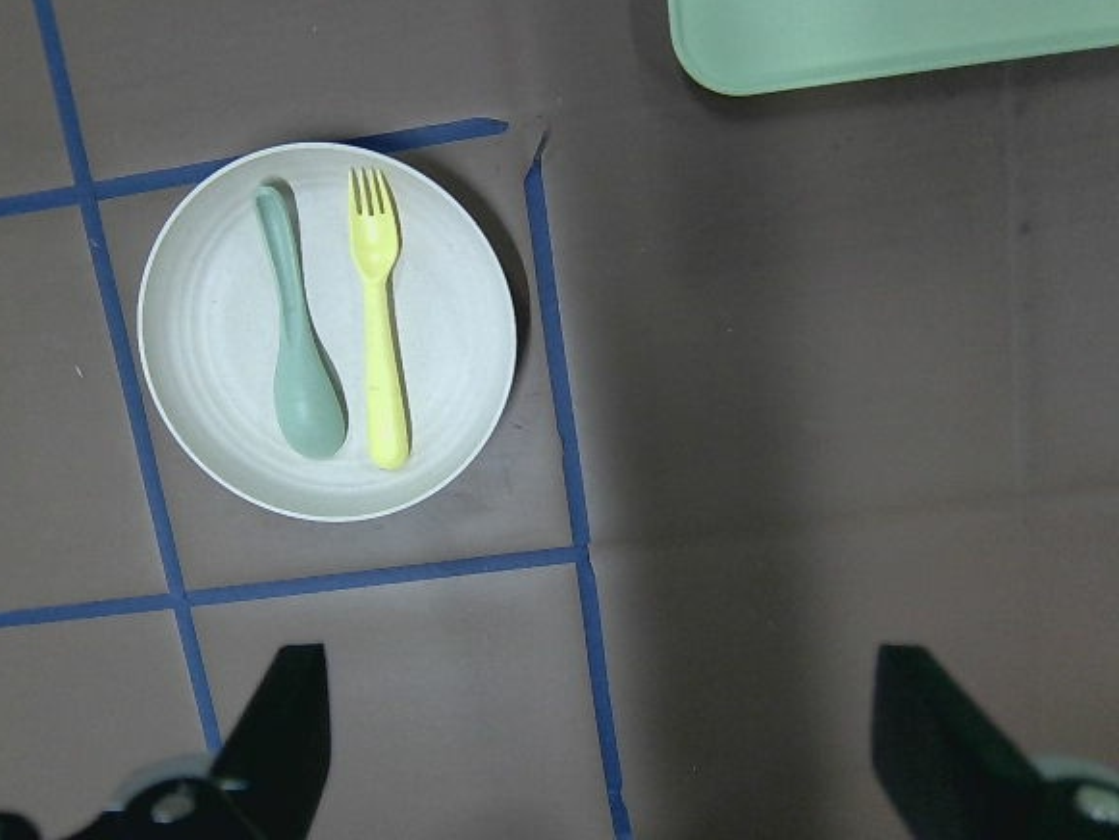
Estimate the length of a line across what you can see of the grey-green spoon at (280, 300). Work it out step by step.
Physical size ≈ 15.3 cm
Edges: (256, 203), (321, 457)
Size in pixels = √((321 - 256)² + (457 - 203)²) = 262 px
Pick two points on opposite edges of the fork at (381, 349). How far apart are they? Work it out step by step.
Physical size ≈ 17.3 cm
Edges: (371, 169), (388, 469)
Size in pixels = √((388 - 371)² + (469 - 169)²) = 300 px
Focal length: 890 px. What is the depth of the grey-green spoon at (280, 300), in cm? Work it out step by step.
Depth = focal length × physical size / size in pixels = 890 × 15.3 / 262 = 52.0 cm
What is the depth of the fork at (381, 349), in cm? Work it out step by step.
Depth = focal length × physical size / size in pixels = 890 × 17.3 / 300 = 51.3 cm
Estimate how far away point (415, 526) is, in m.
0.55
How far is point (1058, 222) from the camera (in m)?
0.46
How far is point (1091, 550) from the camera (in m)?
0.50
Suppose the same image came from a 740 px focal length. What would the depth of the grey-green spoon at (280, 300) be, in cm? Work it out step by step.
Depth = focal length × physical size / size in pixels = 740 × 15.3 / 262 = 43.2 cm
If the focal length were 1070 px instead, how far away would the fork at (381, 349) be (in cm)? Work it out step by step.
Depth = focal length × physical size / size in pixels = 1070 × 17.3 / 300 = 61.7 cm
